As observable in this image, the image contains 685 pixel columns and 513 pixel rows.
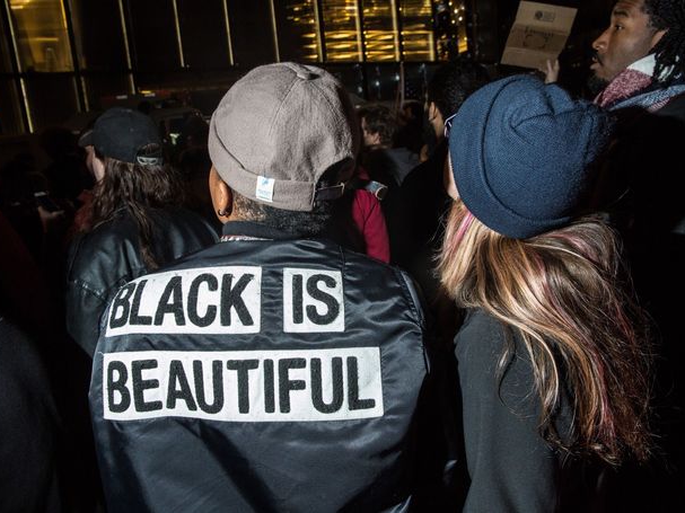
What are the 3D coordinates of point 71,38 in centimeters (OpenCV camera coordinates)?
(-588, -473, 1108)

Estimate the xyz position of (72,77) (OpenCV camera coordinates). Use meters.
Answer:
(-5.87, -3.90, 11.09)

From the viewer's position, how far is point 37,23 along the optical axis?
10.7m

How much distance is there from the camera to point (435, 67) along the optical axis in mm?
16857

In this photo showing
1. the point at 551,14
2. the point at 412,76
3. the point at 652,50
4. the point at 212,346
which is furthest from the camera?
the point at 412,76

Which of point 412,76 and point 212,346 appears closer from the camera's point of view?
point 212,346

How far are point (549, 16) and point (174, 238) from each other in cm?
289

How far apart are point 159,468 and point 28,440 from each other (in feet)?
2.49

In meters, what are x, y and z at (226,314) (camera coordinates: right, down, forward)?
(-0.27, 0.13, 1.20)

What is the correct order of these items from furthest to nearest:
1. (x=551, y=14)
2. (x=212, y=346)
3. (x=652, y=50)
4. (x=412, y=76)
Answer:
(x=412, y=76)
(x=551, y=14)
(x=652, y=50)
(x=212, y=346)

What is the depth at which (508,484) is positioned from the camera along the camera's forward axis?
1.14 metres

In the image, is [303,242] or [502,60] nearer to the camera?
[303,242]

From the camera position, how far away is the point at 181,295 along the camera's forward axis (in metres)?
1.22

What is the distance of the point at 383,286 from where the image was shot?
1.23 m

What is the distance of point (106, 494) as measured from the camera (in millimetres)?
1247

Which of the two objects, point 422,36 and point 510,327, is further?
point 422,36

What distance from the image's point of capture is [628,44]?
2.48m

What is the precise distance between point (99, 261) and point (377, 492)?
1605 millimetres

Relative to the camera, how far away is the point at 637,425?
51.1 inches

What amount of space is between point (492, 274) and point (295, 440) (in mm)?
611

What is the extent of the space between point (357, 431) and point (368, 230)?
166cm

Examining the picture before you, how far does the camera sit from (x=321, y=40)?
14.5 metres

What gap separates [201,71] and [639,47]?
1190cm
